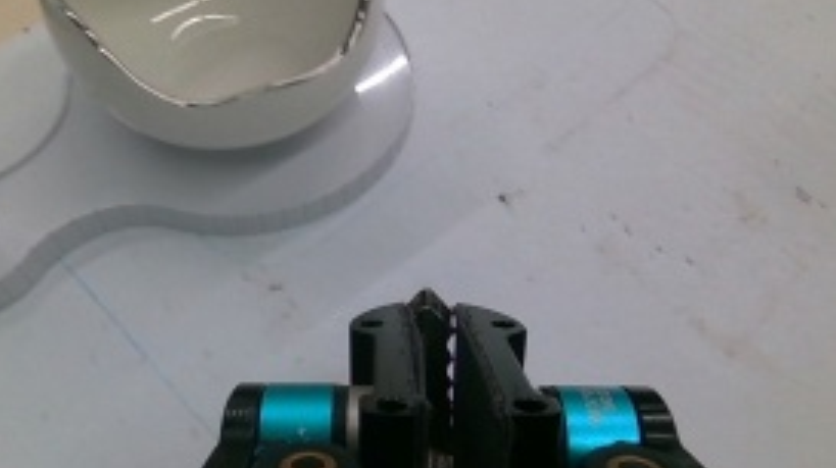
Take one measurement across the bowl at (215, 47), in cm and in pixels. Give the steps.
Physical size: about 11.5 cm
Opposite edges: (62, 56), (365, 56)
Apparent size = 365 - 62 = 303 px
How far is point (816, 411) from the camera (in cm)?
27.3
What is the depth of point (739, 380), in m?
0.278
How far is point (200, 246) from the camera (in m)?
0.298
